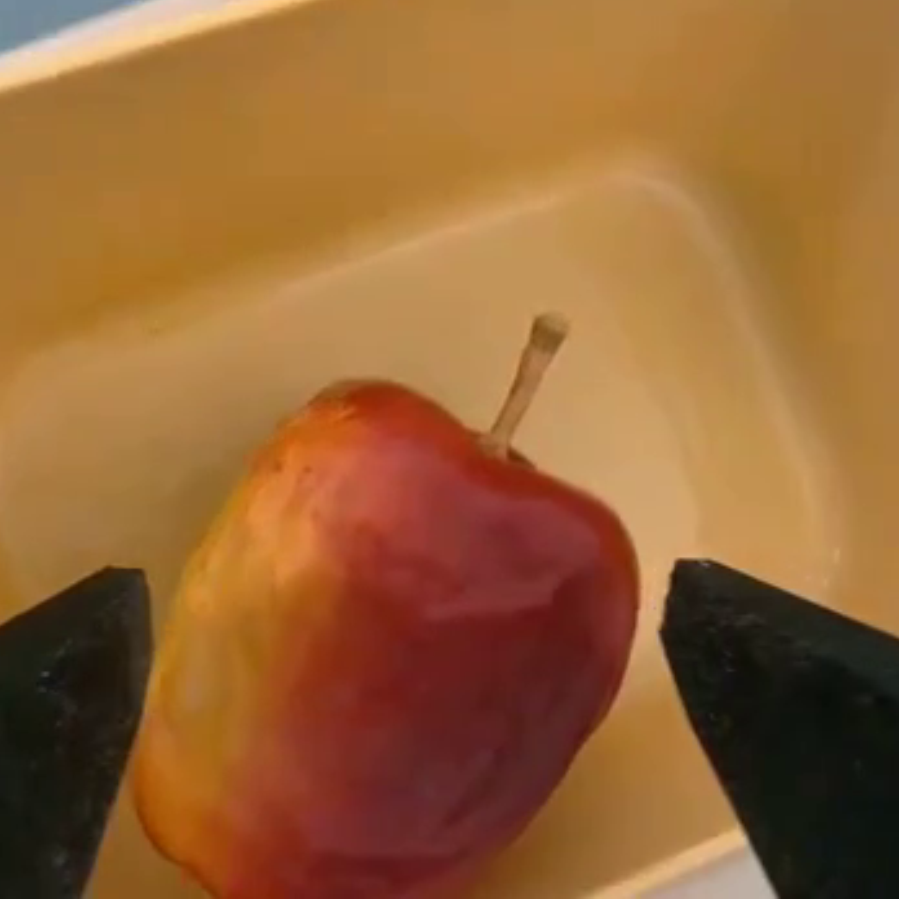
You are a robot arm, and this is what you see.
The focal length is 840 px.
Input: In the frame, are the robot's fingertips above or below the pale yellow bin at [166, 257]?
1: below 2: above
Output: 1
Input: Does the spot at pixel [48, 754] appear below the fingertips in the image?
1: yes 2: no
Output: 1
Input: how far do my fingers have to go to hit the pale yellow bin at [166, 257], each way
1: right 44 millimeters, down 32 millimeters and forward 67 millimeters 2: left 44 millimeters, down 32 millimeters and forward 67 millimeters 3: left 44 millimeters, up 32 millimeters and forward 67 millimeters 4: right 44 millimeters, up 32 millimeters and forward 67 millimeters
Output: 3
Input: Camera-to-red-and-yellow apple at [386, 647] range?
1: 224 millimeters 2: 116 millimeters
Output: 2
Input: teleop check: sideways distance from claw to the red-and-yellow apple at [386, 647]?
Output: left 4 millimeters
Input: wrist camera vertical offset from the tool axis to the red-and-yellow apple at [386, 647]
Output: down 12 millimeters
